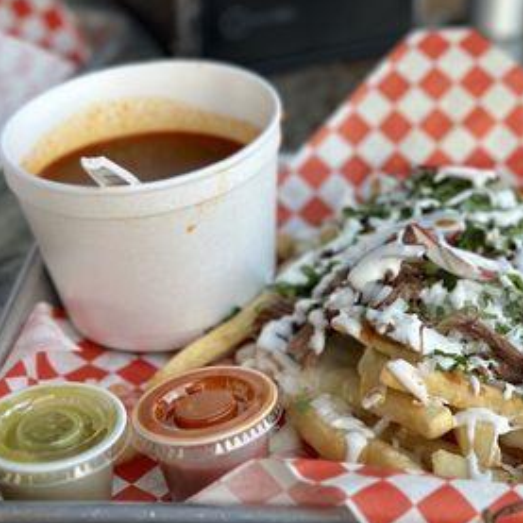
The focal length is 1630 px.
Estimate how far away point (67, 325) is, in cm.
57.8
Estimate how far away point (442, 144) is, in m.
0.69
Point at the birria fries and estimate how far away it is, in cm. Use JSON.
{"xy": [514, 344], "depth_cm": 52.2}
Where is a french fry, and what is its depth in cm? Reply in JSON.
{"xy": [484, 397], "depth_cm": 50.3}
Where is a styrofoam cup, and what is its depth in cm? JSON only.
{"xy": [153, 223], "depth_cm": 54.2}
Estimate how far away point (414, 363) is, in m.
0.51
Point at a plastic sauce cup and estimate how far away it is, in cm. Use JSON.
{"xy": [51, 442], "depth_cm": 49.1}
